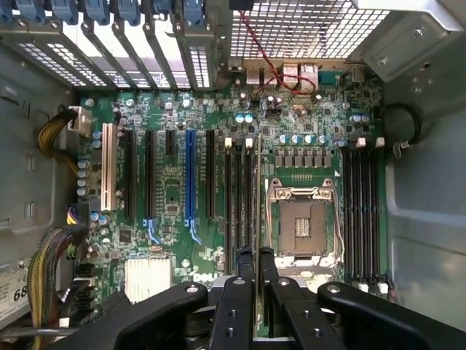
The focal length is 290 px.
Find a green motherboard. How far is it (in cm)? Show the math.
Position in the image: (298, 127)
Edges: (79, 197), (344, 178)
Size in the image = √((344 - 79)² + (197 - 178)²) = 266 px
True size ≈ 27.4 cm
Depth = focal length × true size / size in the image = 290 × 27.4 / 266 = 29.9 cm
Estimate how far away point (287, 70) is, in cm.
27.6
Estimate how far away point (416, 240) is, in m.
0.26
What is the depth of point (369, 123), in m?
0.31
